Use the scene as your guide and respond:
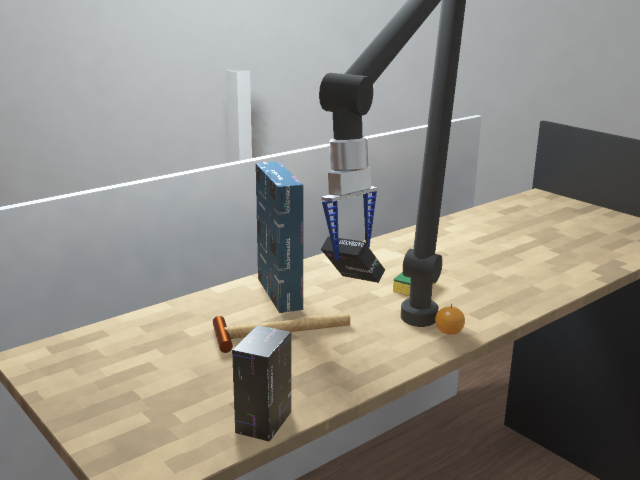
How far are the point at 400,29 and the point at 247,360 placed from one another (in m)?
0.600

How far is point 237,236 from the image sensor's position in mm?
2088

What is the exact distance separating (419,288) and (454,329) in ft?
0.365

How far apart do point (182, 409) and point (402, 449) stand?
1.591m

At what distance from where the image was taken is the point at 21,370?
4.581 ft

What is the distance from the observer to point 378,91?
15.053 feet

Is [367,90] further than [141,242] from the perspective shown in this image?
No

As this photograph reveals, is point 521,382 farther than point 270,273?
Yes

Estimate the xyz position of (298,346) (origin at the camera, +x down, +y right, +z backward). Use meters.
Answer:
(0.213, -0.043, -1.492)

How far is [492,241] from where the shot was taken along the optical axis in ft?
6.699

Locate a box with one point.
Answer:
(354, 260)

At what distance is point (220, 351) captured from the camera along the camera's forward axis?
57.88 inches

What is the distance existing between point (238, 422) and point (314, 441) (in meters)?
1.406

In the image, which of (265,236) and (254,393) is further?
(265,236)

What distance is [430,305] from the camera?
158.6 cm

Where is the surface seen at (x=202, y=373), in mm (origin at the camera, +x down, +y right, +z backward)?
(249, -219, -1394)

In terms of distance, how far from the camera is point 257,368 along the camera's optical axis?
1160mm

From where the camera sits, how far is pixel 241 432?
1.217 m
